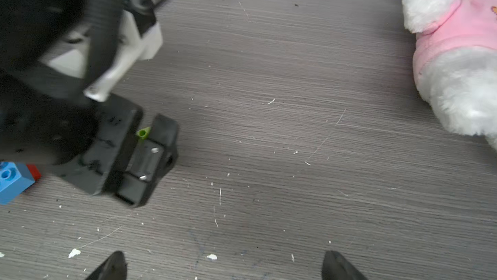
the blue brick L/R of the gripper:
left
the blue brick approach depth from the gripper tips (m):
0.114
